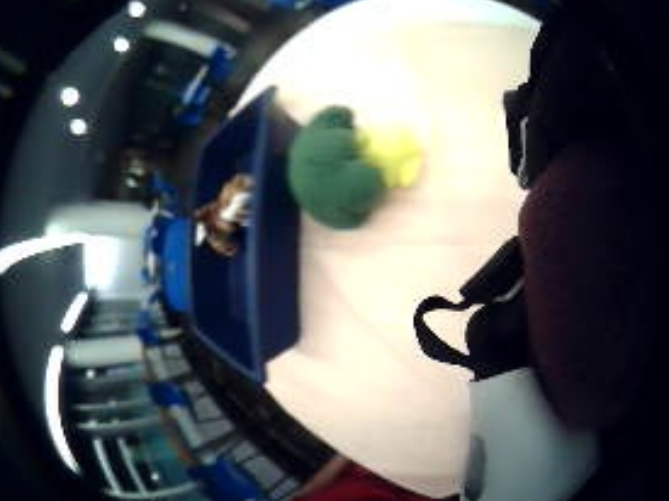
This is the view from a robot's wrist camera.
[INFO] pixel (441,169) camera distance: 7.0 in
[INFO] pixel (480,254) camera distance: 6.2 in
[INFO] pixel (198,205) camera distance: 12.4 in
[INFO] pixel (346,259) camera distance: 9.3 in
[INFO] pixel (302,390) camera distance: 10.8 in
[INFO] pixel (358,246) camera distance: 9.0 in
